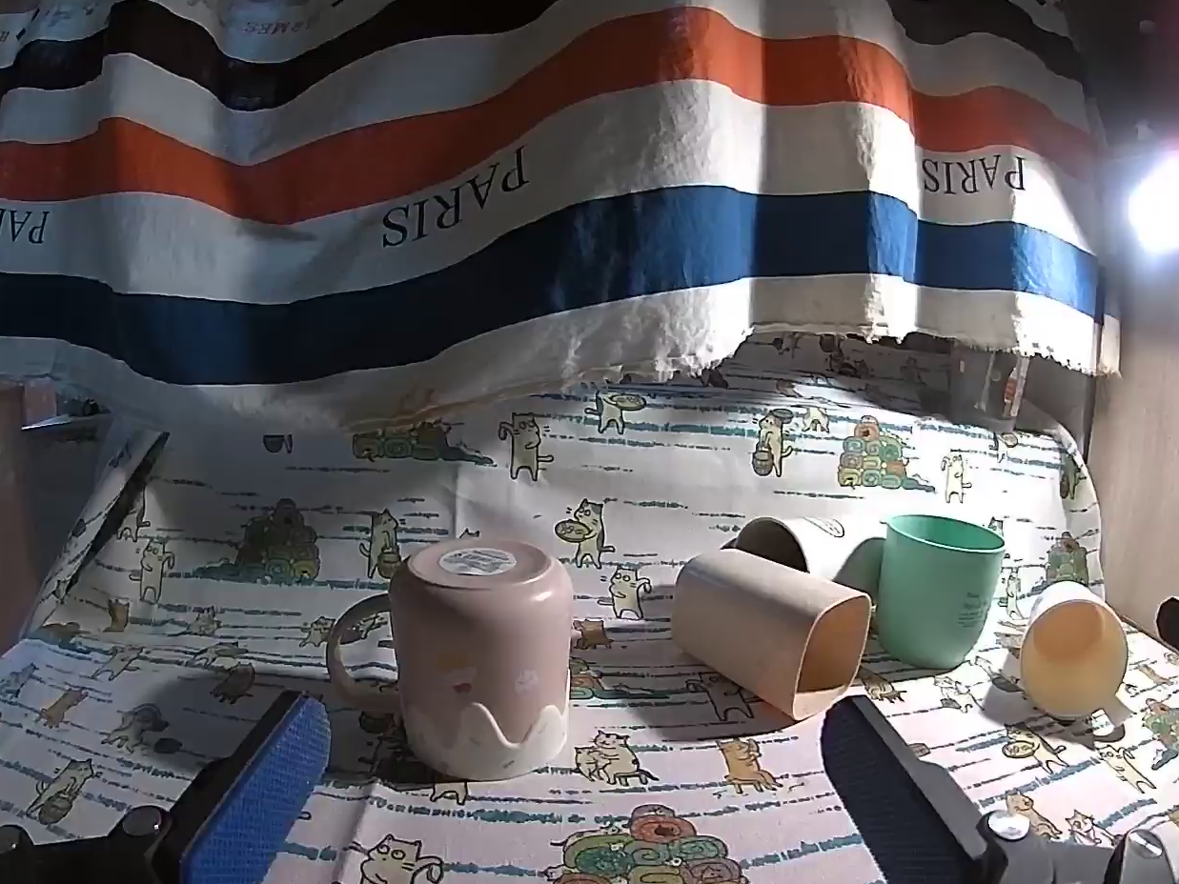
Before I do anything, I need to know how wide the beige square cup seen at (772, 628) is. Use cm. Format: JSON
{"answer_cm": 7.1}

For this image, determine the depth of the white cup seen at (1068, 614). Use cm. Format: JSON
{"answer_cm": 25.3}

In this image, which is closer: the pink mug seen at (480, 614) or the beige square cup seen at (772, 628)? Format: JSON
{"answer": "pink mug"}

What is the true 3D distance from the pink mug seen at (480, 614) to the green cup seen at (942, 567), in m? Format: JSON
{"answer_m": 0.278}

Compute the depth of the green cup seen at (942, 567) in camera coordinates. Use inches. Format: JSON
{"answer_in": 12.2}

